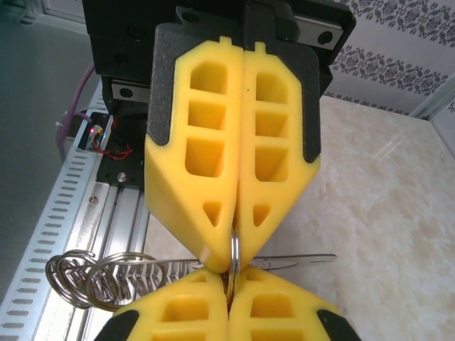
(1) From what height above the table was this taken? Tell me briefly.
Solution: The camera is at 358 mm.
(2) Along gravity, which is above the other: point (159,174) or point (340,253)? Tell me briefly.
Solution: It's point (159,174).
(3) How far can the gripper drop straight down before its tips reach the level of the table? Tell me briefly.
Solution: The tips are 266 mm up.
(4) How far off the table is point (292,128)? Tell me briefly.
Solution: It's 306 mm up.
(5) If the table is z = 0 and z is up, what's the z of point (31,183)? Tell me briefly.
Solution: It's 0 mm up.
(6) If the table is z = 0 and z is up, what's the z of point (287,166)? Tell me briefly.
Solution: Its height is 301 mm.
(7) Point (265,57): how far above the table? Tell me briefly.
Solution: Its height is 315 mm.
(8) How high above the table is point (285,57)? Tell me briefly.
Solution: Its height is 316 mm.
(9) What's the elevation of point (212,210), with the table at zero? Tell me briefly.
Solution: It's 295 mm up.
